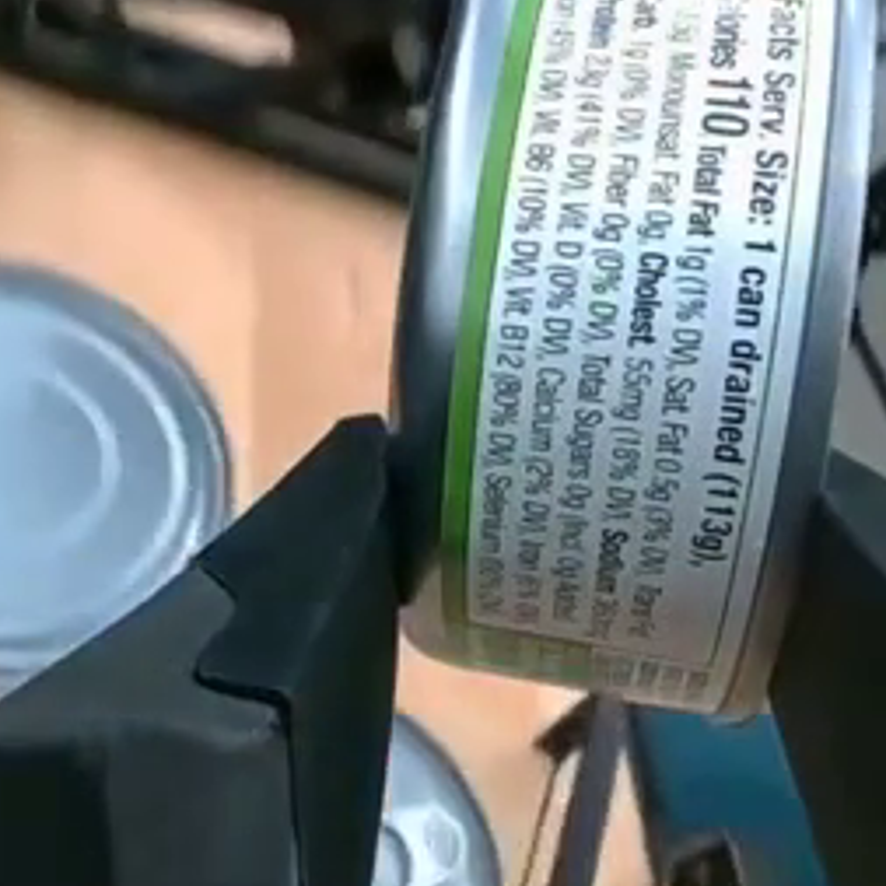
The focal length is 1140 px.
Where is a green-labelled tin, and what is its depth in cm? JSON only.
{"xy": [625, 250], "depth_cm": 8.8}
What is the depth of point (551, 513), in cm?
9.2
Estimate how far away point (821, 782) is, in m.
0.085
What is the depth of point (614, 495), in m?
0.090
